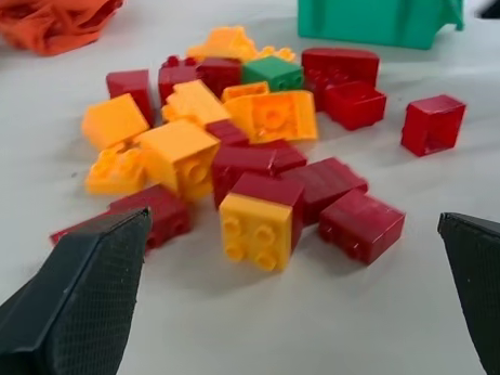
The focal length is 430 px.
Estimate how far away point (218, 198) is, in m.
0.229
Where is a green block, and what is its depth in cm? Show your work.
Location: (284, 75)
Endpoints: (242, 74), (302, 74)
Apparent size = 302 - 242 = 60 px
True size ≈ 4.4 cm
Distance from the camera = focal length * true size / apparent size = 430 * 4.4 / 60 = 31.5 cm
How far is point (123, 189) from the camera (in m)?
0.240
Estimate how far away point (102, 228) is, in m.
0.079
